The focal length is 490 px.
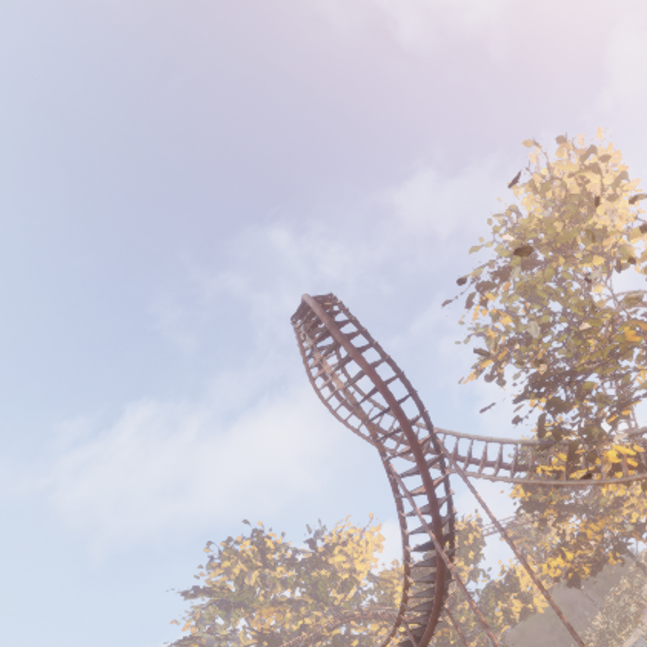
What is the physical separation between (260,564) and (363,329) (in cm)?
6966

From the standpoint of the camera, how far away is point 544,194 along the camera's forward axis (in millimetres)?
21585

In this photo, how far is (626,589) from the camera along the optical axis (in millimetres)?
54325

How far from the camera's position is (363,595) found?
72105 millimetres

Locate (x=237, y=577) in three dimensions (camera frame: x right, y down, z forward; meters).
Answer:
(-11.90, 36.18, 73.00)

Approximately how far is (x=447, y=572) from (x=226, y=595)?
209 feet

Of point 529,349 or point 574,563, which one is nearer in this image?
point 529,349

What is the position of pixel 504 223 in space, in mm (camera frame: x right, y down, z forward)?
(9371, -5139, 24316)

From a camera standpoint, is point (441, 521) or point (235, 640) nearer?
point (441, 521)

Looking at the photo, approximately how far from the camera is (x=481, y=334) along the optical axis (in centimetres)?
2576

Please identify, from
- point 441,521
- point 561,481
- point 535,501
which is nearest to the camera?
point 441,521

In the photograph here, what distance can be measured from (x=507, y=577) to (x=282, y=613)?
3400cm

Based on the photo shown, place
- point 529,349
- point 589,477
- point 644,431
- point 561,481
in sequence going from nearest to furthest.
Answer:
point 589,477
point 644,431
point 561,481
point 529,349

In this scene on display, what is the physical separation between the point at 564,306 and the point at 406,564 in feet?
42.7

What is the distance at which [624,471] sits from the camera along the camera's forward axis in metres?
21.2

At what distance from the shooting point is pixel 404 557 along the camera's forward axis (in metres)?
19.6

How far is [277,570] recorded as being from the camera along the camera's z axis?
76.2 m

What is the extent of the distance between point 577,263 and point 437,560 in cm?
1524

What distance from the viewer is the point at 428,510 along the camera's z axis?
724 inches

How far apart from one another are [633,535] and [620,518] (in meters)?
5.17

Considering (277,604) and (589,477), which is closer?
(589,477)

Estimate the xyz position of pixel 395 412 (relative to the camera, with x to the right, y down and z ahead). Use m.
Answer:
(2.67, 3.19, 17.63)

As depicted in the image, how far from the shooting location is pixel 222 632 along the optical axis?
71754mm
